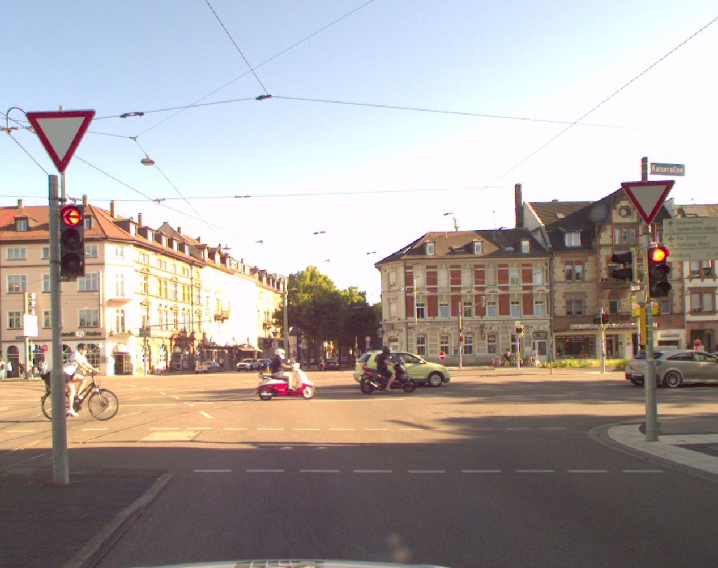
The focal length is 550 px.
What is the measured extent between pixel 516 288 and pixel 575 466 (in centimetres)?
5499

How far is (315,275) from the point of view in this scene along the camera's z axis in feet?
231

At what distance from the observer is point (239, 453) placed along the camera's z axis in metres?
7.75

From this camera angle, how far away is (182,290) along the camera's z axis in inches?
2717

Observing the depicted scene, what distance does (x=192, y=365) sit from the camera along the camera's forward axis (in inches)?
2752

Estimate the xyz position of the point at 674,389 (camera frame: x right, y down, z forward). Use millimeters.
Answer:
(10549, 3676, 20469)

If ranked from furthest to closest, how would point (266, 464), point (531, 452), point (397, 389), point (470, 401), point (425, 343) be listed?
point (425, 343) > point (397, 389) > point (470, 401) > point (531, 452) > point (266, 464)

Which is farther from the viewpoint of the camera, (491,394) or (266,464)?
(491,394)

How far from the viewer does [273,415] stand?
41.2ft

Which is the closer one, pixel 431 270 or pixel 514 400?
pixel 514 400

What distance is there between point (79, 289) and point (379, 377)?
4637 cm

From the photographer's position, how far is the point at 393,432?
10246 millimetres

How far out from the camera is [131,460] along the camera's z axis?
6989 mm

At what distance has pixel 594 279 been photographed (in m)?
62.3

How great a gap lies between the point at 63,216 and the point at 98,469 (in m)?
3.11

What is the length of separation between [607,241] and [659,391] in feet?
150

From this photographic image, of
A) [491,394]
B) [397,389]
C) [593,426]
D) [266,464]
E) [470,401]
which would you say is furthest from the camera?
[397,389]

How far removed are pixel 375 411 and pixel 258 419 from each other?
3171mm

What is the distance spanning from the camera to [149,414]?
1246cm

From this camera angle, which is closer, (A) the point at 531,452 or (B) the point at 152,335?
(A) the point at 531,452

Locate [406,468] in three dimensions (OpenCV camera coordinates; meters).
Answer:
(0.59, 2.37, 7.13)

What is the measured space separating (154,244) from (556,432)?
59041 mm

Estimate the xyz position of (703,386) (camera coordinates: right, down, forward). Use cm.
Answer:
(1225, 379, 2192)
